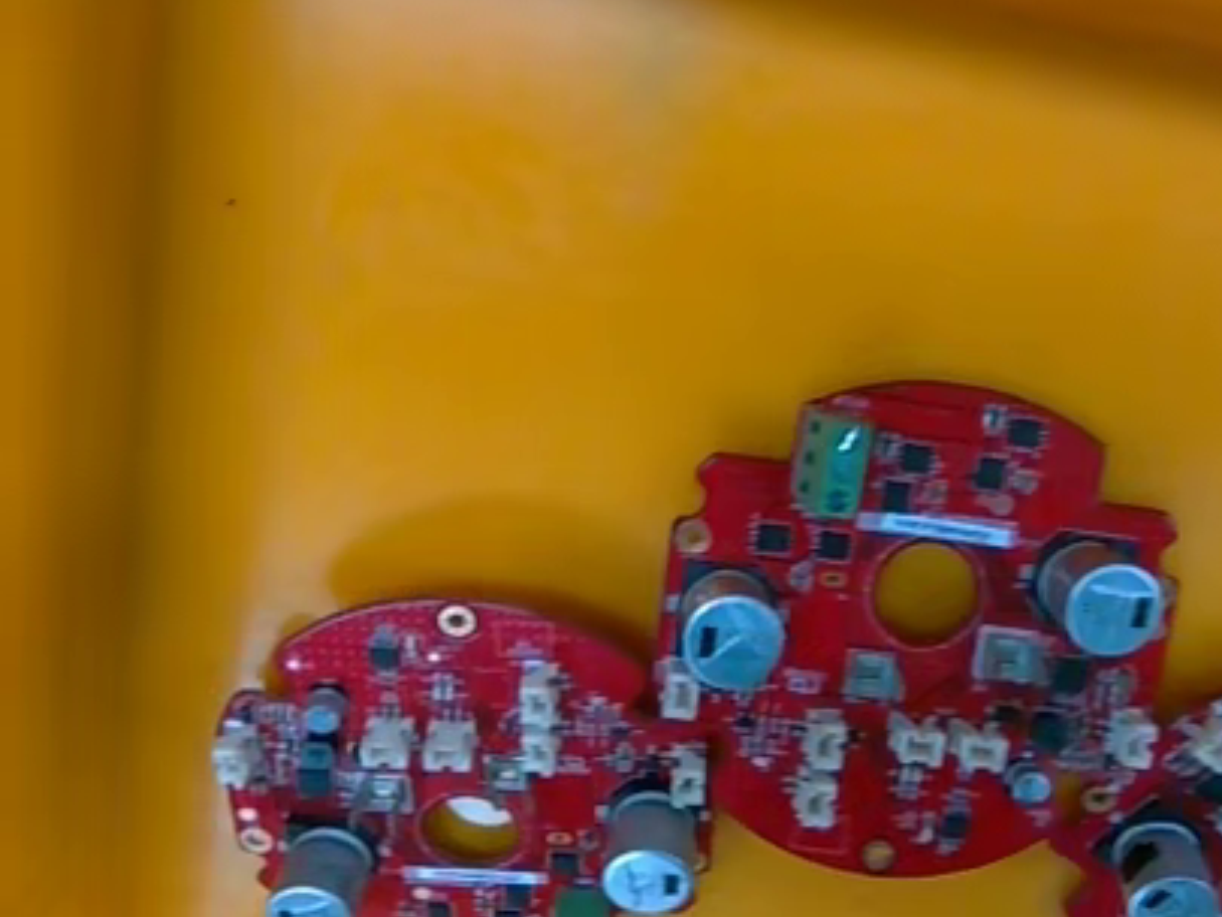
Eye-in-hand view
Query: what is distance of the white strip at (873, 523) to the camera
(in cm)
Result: I'd estimate 20.7 cm.
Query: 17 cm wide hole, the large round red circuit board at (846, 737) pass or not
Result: yes
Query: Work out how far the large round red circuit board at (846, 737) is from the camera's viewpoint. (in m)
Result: 0.212 m or so.
